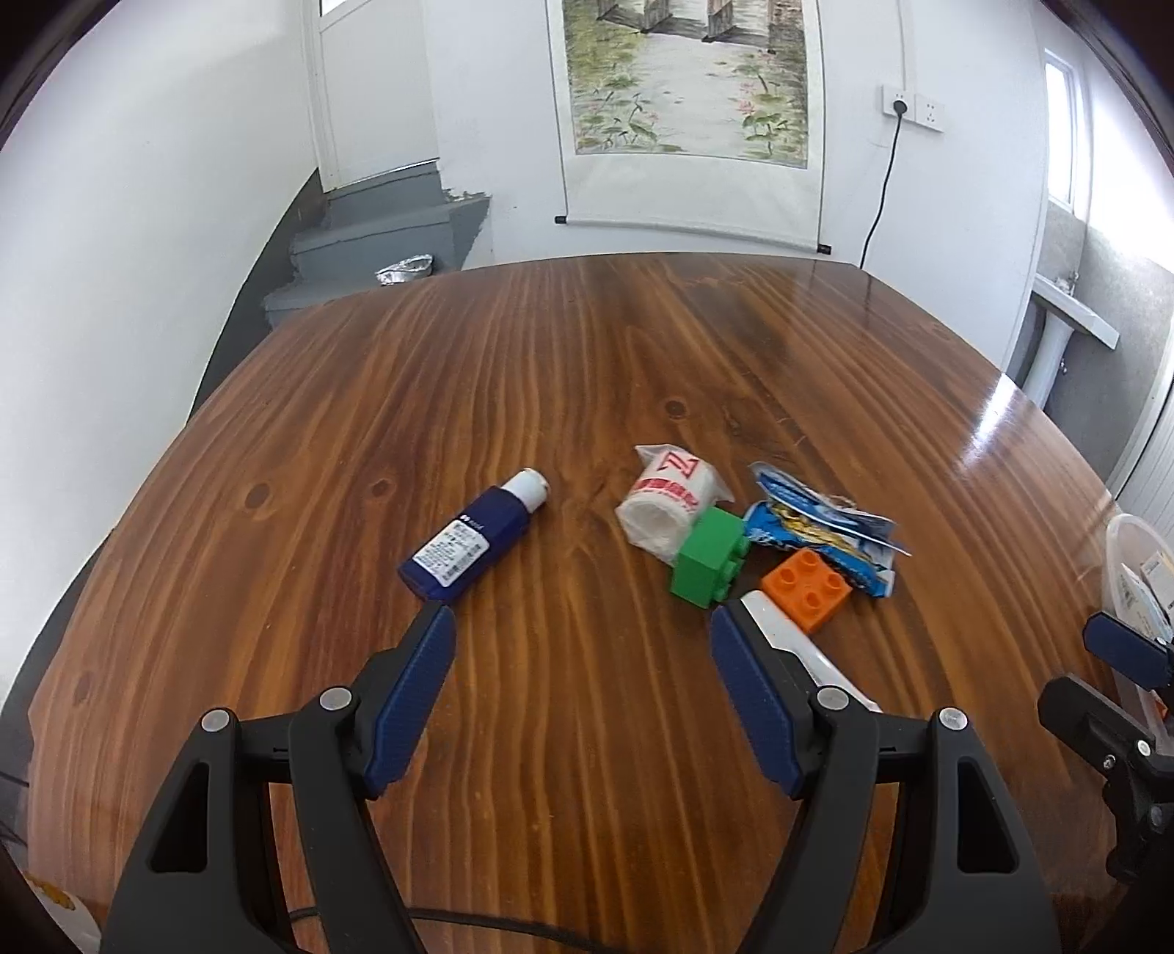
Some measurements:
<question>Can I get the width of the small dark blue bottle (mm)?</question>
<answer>29mm</answer>
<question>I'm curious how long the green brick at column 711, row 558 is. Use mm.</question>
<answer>43mm</answer>
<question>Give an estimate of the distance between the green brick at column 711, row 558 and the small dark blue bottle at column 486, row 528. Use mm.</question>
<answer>104mm</answer>
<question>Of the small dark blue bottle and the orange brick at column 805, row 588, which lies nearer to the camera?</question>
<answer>the orange brick</answer>
